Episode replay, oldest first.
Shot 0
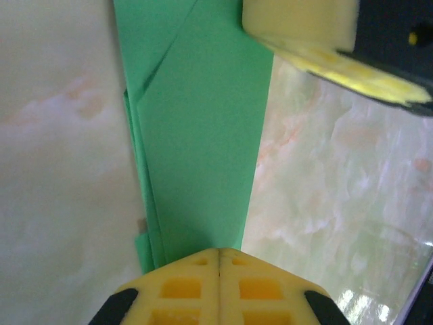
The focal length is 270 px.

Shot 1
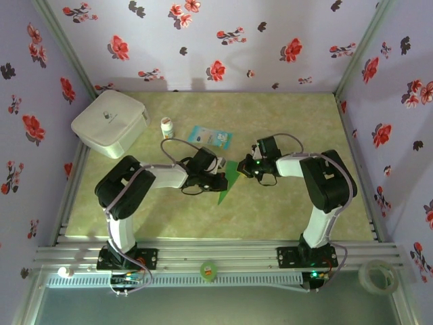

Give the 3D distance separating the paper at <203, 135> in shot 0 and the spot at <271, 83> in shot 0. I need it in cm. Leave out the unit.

3.8

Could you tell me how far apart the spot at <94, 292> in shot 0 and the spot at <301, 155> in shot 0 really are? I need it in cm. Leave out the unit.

9.7

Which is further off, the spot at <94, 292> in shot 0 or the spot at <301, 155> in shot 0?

spot at <301, 155> in shot 0

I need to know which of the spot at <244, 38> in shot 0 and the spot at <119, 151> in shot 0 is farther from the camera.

spot at <244, 38> in shot 0

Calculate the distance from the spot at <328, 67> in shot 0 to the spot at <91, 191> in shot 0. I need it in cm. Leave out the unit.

8.1

